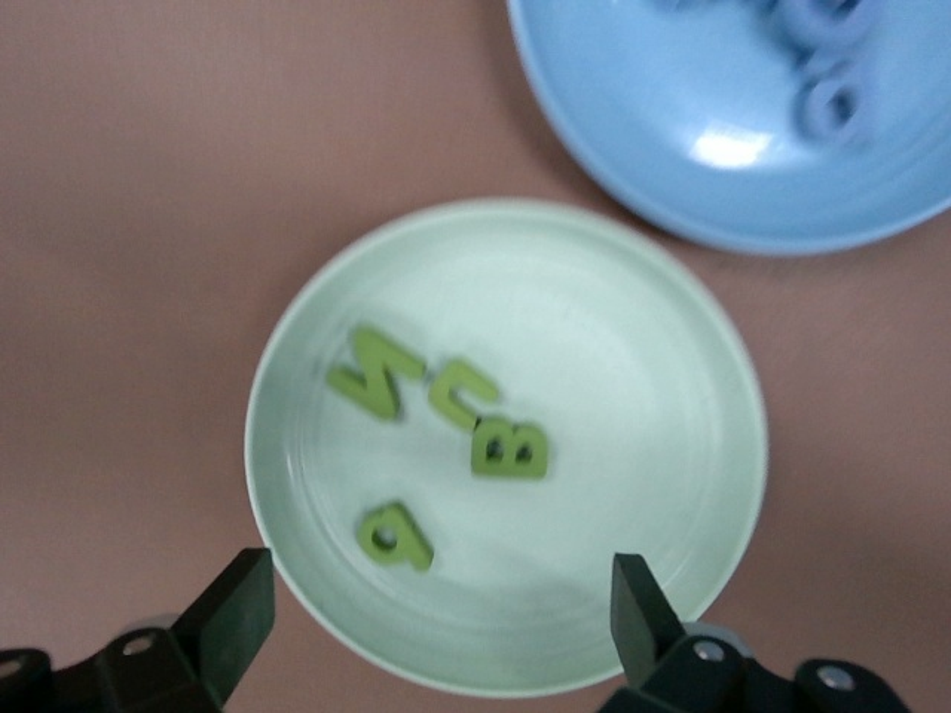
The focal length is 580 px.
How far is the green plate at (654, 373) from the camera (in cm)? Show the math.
True size: about 19.2 cm
Opposite edges: (295, 593), (713, 299)
Apparent size = sqrt((713 - 295)^2 + (593 - 299)^2) = 511 px
Distance = focal length * true size / apparent size = 580 * 19.2 / 511 = 21.8 cm
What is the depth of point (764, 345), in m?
0.227
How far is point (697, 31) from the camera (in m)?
0.205
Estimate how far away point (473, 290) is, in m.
0.223
